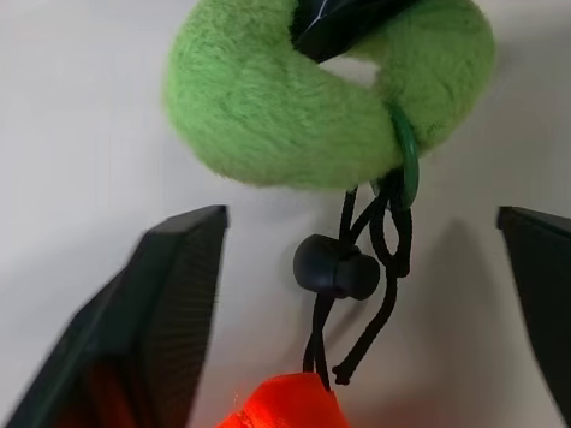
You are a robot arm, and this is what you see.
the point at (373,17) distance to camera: 3.9 in
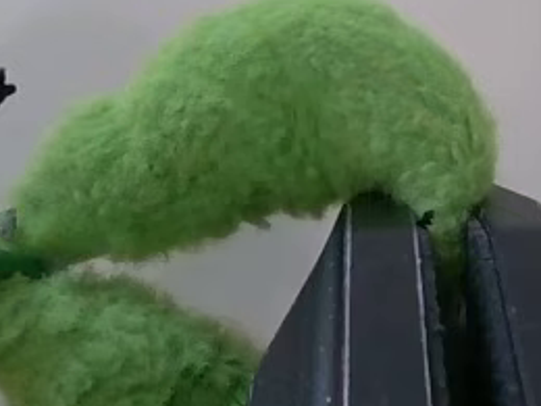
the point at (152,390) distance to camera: 3.5 in
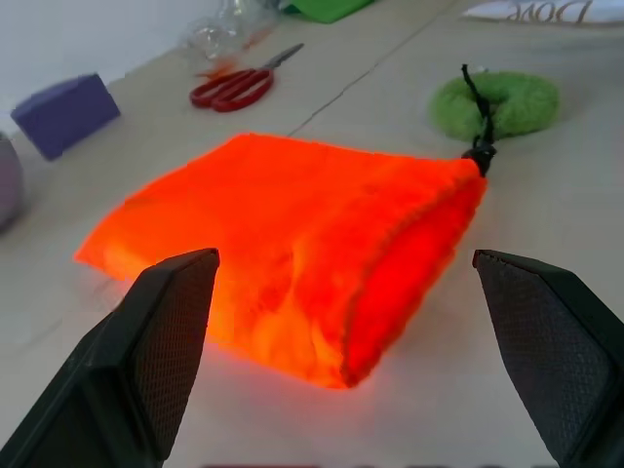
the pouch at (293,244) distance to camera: 6.5 in
